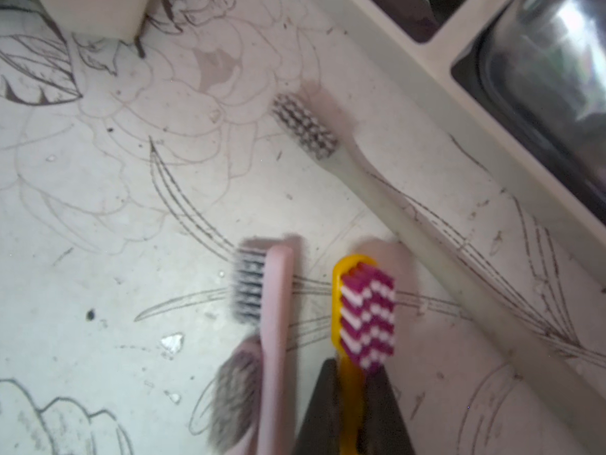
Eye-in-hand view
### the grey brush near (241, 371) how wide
1.2cm

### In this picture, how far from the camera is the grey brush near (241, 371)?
9.3cm

